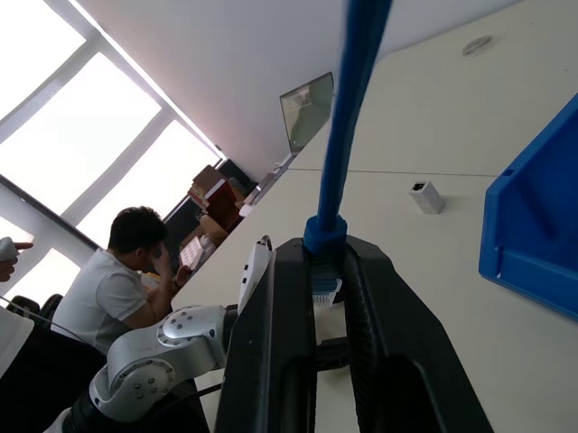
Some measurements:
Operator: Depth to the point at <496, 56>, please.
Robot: about 49.7 cm
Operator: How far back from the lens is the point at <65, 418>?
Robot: about 33.2 cm
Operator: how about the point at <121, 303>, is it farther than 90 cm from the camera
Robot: yes
